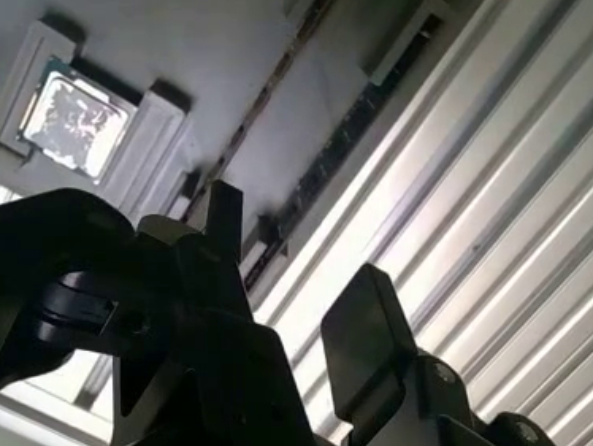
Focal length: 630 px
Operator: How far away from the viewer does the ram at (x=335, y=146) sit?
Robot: 26.0 cm
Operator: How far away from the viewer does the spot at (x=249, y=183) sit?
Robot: 26.4 cm
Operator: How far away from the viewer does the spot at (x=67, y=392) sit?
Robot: 31.8 cm
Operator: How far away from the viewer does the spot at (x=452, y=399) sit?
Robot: 11.0 cm
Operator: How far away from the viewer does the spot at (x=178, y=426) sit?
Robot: 8.1 cm
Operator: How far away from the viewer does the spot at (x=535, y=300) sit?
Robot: 29.9 cm
